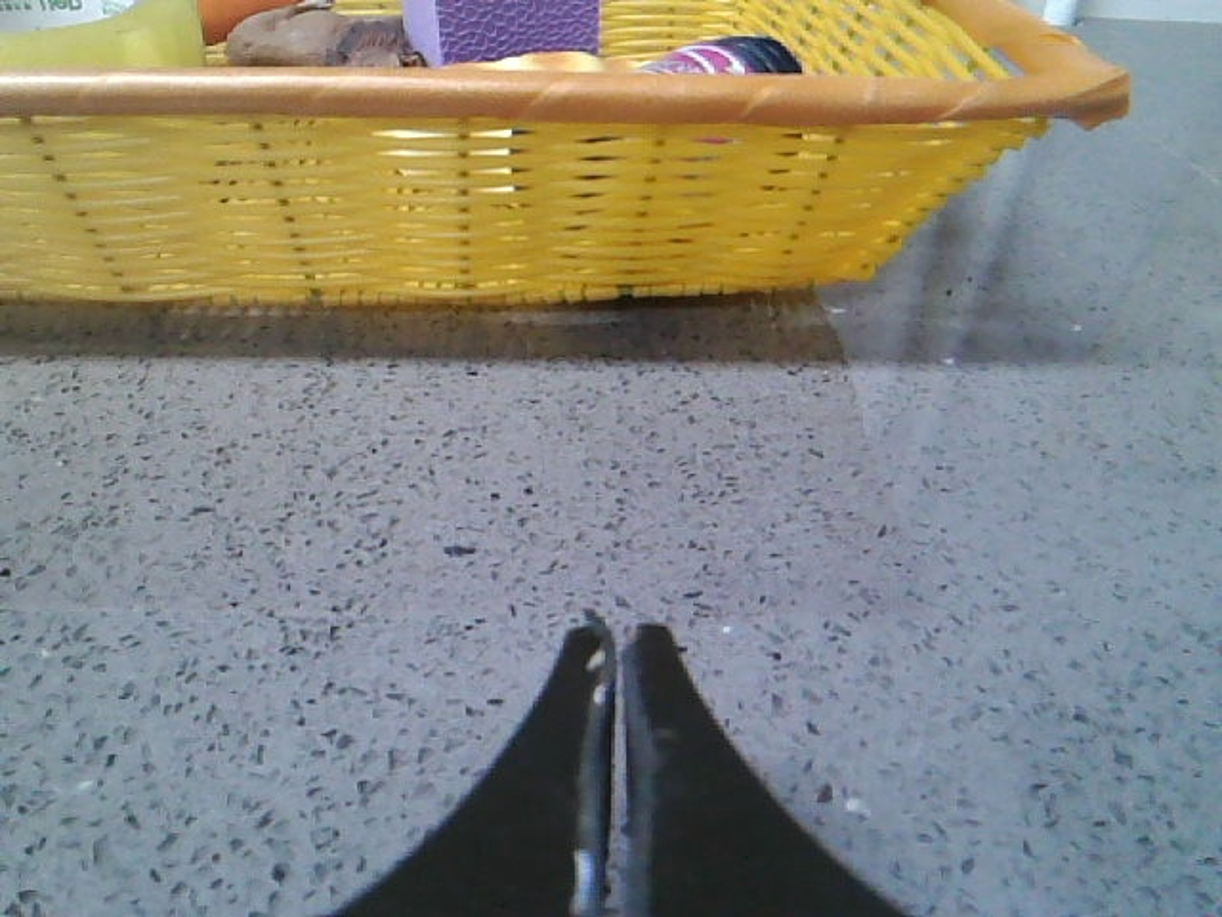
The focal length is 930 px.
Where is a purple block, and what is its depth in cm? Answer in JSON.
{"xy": [455, 39], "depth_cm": 32.4}
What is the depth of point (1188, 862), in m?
0.147
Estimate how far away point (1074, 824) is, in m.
0.151
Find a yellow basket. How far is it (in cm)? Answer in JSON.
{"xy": [222, 186], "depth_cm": 20.9}
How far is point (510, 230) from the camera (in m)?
0.225
